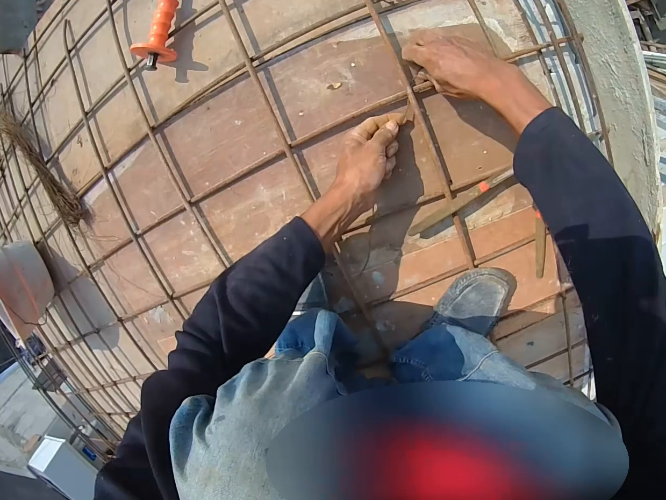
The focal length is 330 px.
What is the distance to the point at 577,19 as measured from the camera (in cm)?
29.6

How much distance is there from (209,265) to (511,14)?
0.616 m

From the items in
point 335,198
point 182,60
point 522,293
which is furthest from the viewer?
point 522,293

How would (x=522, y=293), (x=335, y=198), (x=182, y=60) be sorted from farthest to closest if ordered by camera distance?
(x=522, y=293)
(x=182, y=60)
(x=335, y=198)

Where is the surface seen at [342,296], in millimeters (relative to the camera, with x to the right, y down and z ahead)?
(15, 74, 529)

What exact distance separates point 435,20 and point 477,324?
0.458 metres

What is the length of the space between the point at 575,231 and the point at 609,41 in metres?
0.323

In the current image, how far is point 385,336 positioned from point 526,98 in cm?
43.4

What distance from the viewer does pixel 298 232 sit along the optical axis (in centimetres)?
34.7

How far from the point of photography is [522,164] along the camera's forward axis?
27.3cm

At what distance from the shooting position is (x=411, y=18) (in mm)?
362

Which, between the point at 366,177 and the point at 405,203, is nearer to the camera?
the point at 366,177

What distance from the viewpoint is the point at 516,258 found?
48.8 cm

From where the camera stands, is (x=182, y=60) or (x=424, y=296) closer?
(x=182, y=60)

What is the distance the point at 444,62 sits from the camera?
0.980ft

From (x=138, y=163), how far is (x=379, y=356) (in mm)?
534

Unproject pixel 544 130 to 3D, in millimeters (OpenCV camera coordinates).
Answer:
(185, -104, 236)

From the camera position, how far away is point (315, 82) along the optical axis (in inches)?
16.14

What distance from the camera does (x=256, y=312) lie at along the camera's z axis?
1.067ft

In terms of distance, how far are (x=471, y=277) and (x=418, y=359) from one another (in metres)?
0.144

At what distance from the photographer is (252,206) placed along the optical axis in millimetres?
486

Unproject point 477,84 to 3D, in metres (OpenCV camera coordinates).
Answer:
(0.143, -0.166, 0.281)
